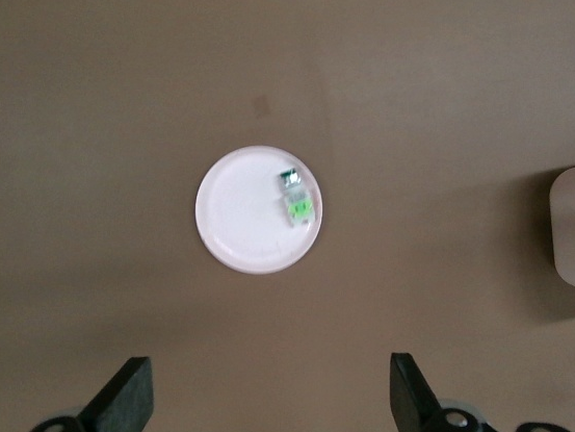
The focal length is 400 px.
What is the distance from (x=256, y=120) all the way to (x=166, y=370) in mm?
405

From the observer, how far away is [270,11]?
1.892ft

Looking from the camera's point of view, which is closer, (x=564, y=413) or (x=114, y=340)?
(x=114, y=340)

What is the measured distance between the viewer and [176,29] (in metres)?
0.571

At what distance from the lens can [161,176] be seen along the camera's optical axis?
1.946ft

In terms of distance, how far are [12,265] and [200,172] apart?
11.91 inches

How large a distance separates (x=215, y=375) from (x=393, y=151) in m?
0.444

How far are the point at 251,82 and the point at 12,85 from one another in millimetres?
329

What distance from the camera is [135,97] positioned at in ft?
1.894

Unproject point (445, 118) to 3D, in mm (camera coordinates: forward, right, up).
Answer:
(614, 245, 152)

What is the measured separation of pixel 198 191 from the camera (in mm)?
597

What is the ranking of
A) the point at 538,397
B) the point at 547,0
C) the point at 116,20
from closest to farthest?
1. the point at 116,20
2. the point at 547,0
3. the point at 538,397

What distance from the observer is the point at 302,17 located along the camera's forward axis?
581 millimetres

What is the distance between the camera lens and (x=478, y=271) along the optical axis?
25.51 inches

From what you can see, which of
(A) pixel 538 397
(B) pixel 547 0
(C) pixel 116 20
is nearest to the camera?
(C) pixel 116 20

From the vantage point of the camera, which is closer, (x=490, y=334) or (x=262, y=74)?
(x=262, y=74)

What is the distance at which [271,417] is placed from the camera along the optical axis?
0.651 meters

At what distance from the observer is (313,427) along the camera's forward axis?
2.159 ft

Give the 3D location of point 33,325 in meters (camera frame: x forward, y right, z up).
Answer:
(0.605, -0.375, -0.162)

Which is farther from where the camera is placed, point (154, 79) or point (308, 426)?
point (308, 426)

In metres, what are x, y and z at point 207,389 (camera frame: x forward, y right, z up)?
(0.637, -0.125, -0.272)

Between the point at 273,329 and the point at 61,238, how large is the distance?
34.2 cm

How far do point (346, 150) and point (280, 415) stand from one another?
1.428ft
